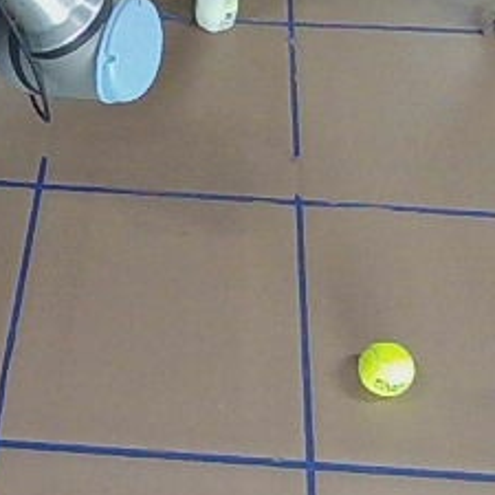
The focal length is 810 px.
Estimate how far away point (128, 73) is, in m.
0.88
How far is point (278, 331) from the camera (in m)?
1.11
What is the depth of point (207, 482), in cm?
99.1
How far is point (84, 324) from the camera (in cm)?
111.8
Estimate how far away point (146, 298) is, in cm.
113.8
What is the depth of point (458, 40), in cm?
144.3
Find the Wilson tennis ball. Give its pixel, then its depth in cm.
(386, 368), 101.9 cm
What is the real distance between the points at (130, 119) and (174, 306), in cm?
35.4
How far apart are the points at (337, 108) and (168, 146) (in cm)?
29.4
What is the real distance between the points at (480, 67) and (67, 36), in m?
0.87
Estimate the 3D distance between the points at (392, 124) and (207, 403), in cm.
57.9
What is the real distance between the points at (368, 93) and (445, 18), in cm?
25.1
